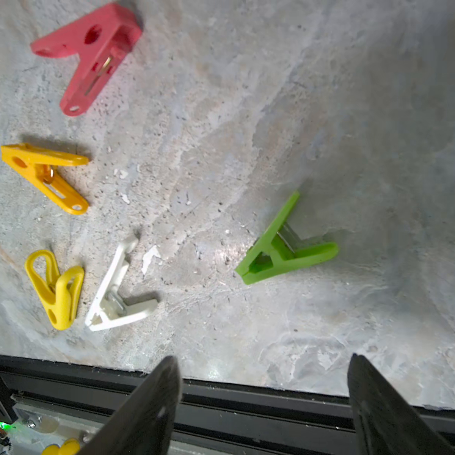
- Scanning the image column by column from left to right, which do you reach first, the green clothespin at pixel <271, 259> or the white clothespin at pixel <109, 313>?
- the white clothespin
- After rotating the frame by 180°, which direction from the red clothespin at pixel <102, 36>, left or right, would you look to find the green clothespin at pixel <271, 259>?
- left
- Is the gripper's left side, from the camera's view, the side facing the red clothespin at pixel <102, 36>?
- yes
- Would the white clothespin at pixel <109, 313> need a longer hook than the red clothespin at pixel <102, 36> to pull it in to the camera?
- yes
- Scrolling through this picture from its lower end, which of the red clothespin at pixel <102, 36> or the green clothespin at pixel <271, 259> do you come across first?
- the green clothespin
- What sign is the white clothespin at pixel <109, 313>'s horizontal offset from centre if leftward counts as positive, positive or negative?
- positive
